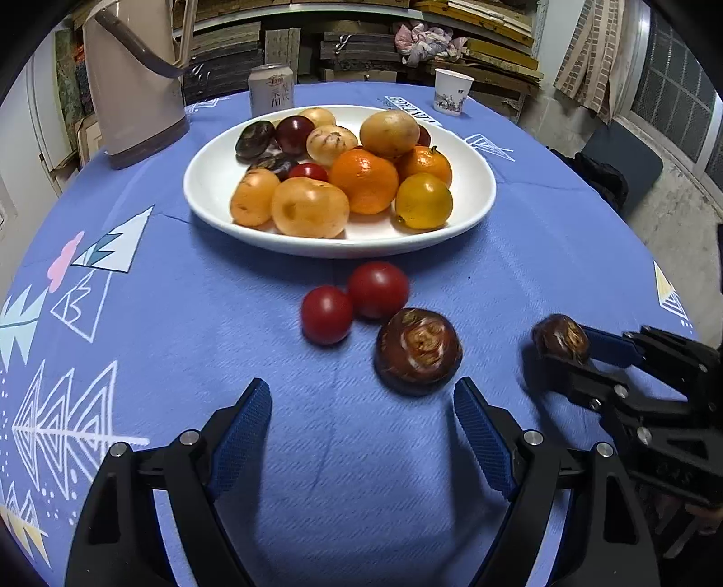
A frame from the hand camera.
Operator: When you look at this photo, can you tell me which of the two, the white oval ceramic plate seen at (475, 199) or the point at (438, 521), is positioned farther away from the camera that took it?
Robot: The white oval ceramic plate seen at (475, 199)
Operator: When you look at this photo, can you tell me which of the two, the blue patterned cloth seen at (181, 316) or the point at (161, 468), is positioned farther away from the camera that took it?
Robot: The blue patterned cloth seen at (181, 316)
Operator: When you look at this photo, can you tell me which of the two, the point at (574, 409) or the point at (142, 255), is positioned farther away from the camera that took it?
Robot: The point at (142, 255)
Operator: When you look at this photo, can you tell me which of the two, the point at (420, 273) or the point at (410, 484), is positioned farther away from the camera that took it?
Robot: The point at (420, 273)
